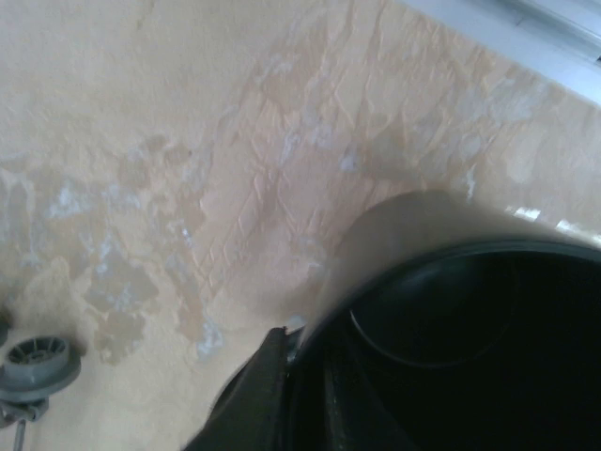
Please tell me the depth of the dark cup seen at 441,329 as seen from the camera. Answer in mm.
around 155mm
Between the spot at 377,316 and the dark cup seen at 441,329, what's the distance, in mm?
around 28mm
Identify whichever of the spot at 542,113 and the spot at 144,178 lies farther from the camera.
the spot at 144,178
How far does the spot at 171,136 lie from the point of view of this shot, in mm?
around 172mm
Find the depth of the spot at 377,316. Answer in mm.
around 155mm
